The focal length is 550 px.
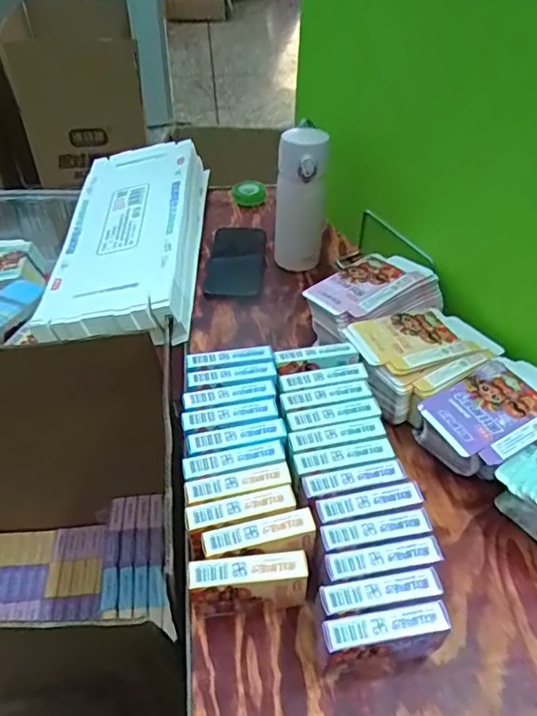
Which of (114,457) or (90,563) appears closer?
(114,457)

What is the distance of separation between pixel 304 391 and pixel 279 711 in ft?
0.892

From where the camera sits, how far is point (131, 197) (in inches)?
33.03

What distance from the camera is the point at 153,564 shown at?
0.911m

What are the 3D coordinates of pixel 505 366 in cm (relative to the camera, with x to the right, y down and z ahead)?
(25.1, 0.9, 58.4)

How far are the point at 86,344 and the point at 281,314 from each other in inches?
9.69

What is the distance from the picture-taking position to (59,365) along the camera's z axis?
686 mm

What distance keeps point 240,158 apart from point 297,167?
2.176 ft

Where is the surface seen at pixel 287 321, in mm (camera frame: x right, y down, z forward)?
(24, -47, 713)

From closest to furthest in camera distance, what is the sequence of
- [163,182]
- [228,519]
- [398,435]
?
1. [228,519]
2. [398,435]
3. [163,182]

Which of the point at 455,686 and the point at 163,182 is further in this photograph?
the point at 163,182

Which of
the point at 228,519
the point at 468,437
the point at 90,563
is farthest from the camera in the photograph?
the point at 90,563

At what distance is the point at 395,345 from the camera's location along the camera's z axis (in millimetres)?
601

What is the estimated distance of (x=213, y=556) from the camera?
0.433 metres

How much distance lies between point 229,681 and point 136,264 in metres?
0.508

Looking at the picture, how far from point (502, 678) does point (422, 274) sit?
42.3 centimetres

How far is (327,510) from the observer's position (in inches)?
18.15

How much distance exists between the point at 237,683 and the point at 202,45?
2.713 meters

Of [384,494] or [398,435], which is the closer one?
[384,494]

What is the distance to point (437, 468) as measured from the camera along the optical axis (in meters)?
0.567

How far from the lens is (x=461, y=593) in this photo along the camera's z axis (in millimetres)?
477

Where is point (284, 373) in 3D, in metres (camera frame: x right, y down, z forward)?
(0.017, 0.016, 0.570)

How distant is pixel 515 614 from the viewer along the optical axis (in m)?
0.469
